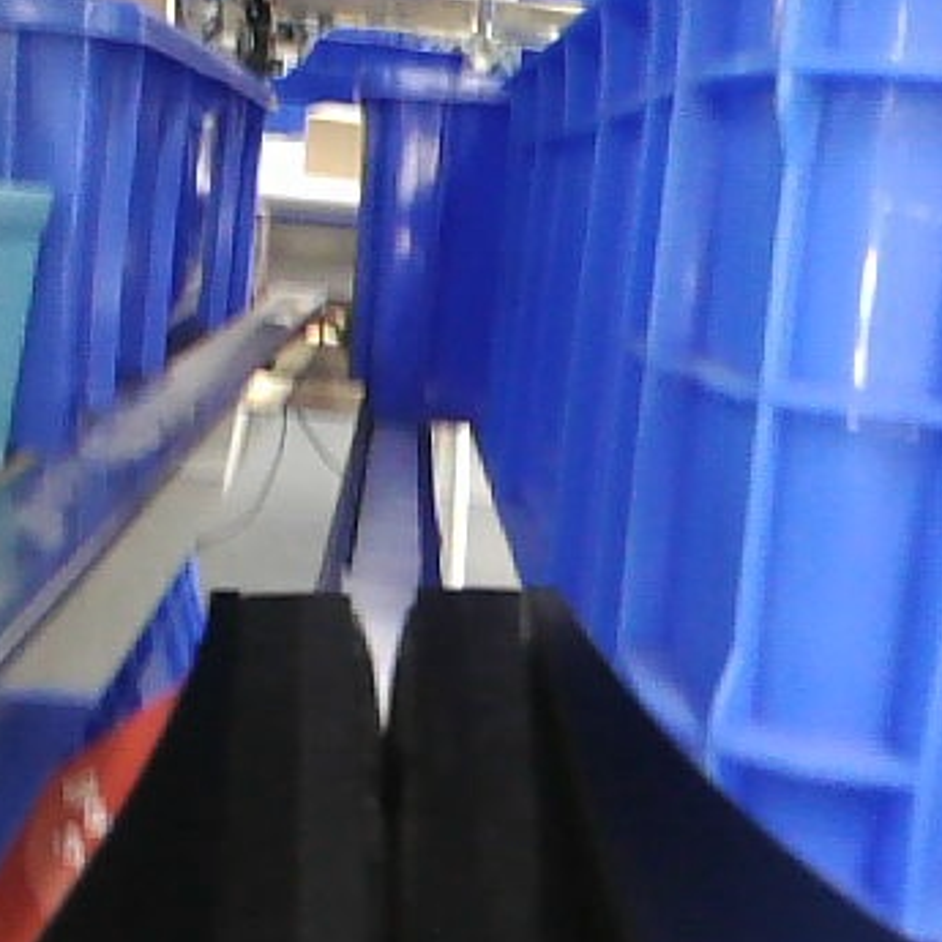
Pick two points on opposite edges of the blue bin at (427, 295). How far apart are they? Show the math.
Actual span ≈ 17.2 cm
Endpoints: (423, 420), (435, 68)
Span in the image = sqrt((435 - 423)^2 + (420 - 68)^2) = 352 px
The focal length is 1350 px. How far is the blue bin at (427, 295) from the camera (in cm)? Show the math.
Depth = focal length * actual span / span in the image = 1350 * 17.2 / 352 = 66.0 cm
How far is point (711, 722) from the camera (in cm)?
20.3
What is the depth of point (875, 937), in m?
0.071
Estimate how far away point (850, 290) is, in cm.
19.4
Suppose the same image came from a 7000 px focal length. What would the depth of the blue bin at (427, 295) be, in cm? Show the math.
Depth = focal length * actual span / span in the image = 7000 * 17.2 / 352 = 342.0 cm
